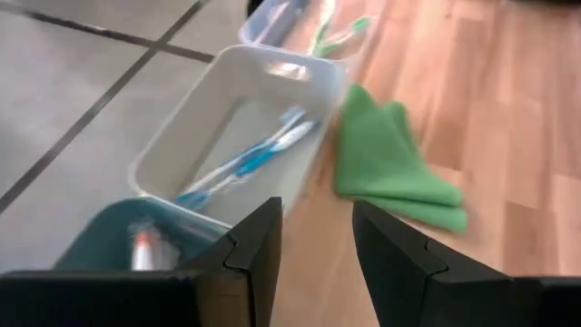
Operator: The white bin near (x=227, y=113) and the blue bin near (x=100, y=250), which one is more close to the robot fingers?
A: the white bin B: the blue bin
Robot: B
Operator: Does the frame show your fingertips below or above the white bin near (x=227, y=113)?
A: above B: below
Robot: B
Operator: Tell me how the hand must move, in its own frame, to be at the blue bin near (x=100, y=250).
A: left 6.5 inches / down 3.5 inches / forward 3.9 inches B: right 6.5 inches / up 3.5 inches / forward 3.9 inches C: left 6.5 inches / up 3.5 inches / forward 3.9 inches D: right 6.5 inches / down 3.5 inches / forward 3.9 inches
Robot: A
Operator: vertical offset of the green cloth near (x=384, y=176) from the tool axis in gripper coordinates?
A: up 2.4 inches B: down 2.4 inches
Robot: B
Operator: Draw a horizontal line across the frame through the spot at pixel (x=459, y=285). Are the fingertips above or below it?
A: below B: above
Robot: B
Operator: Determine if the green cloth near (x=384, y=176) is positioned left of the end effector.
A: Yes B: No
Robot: B
